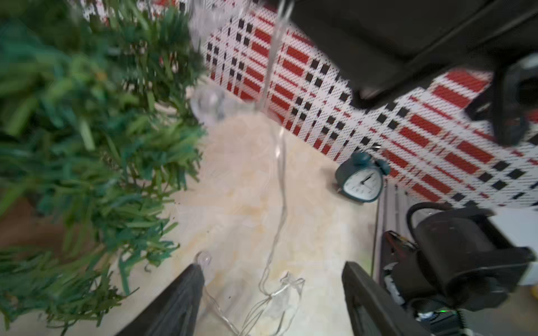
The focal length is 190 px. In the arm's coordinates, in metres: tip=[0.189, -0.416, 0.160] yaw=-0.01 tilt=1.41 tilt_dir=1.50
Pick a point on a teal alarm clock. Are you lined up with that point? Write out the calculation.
Teal alarm clock: at (361, 180)
Spot straight below the gripper: below the image
Gap right in the image: about 0.228 m
Gap up in the image: about 0.251 m
Image right, in the arm's axes = (cos(yaw), sin(yaw)) = (cos(-0.01), sin(-0.01)) = (1.000, -0.010)
Image up, in the arm's axes = (-sin(yaw), cos(yaw)) = (0.010, 1.000)
Move = gap right * image right + gap up * image up = 0.228 * (1.000, -0.010) + 0.251 * (0.010, 1.000) = (0.231, 0.249) m
Target = tip + move = (0.189, -0.416) + (0.231, 0.249) = (0.420, -0.167) m
Length of the move = sqrt(0.231^2 + 0.249^2) = 0.340 m
Lined up (within 0.02 m)? 0.340 >= 0.02, so no
